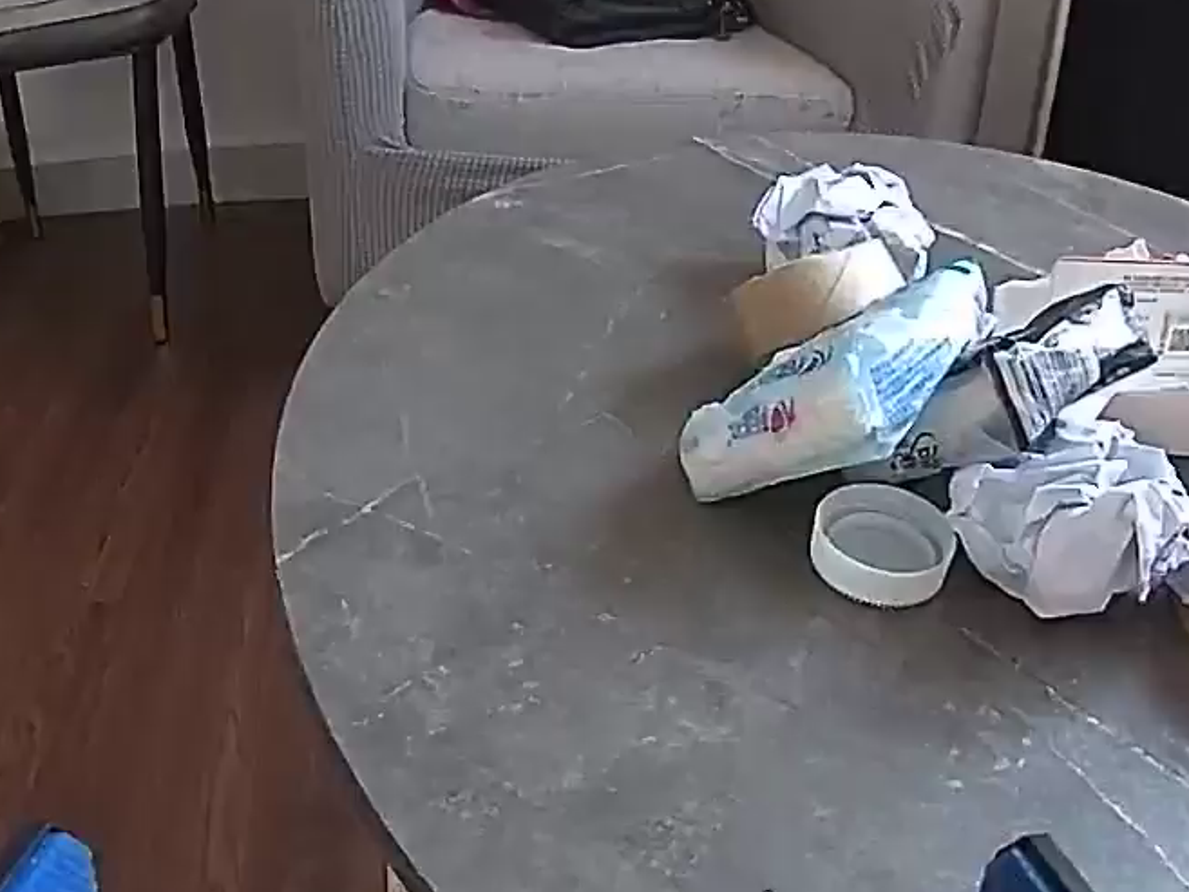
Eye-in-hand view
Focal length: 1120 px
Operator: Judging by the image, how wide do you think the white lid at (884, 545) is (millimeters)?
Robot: 32
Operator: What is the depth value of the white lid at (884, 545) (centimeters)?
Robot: 23.3
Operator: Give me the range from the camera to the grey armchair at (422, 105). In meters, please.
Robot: 1.054
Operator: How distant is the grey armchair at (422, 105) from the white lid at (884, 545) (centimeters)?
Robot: 94.0
